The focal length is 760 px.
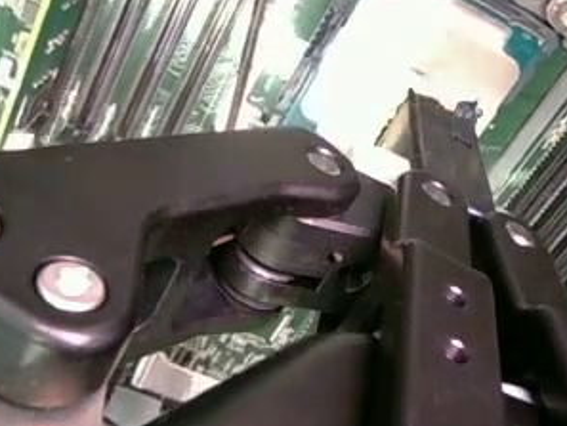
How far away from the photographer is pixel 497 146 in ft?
0.638

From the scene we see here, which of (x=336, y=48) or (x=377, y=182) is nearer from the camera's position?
(x=377, y=182)

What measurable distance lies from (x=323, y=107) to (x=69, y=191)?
110 millimetres

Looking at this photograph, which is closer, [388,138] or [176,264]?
[176,264]

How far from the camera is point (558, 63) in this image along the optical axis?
0.180m

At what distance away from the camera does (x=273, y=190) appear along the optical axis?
102 mm

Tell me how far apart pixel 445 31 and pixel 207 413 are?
12.6 centimetres

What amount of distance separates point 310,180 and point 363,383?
3.5cm

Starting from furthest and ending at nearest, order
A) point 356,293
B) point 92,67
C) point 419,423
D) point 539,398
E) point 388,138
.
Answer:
point 92,67, point 388,138, point 356,293, point 539,398, point 419,423

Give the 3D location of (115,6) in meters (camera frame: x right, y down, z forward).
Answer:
(-0.039, -0.049, 0.183)

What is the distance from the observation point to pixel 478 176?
138 millimetres

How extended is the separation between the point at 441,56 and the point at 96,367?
0.127m

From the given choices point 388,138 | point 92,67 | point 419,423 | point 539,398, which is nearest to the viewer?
point 419,423

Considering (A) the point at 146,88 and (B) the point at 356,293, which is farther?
(A) the point at 146,88

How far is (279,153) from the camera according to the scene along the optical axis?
0.360ft

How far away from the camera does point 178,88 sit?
194 mm

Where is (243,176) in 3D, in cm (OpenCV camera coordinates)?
(-0.5, -0.5, 10.1)

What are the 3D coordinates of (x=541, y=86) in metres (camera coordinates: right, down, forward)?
(0.065, -0.032, 0.184)

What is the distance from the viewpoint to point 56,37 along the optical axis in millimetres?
171

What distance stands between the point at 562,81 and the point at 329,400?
0.135 metres

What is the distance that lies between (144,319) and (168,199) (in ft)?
0.057

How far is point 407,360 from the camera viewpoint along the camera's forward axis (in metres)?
0.077

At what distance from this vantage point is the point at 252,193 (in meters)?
0.099
